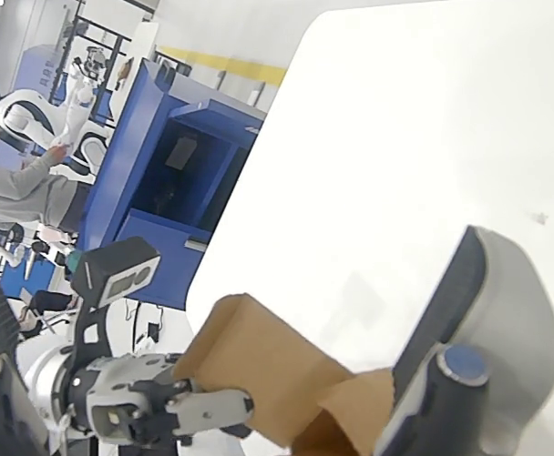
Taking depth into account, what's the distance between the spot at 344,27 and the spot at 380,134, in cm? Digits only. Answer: 22.5
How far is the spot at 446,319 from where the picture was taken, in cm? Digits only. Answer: 8.8
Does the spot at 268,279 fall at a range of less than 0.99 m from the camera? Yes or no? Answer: yes
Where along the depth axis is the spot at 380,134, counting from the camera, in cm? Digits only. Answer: 53.1
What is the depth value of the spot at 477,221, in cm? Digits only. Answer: 40.2
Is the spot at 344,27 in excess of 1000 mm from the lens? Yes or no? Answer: no
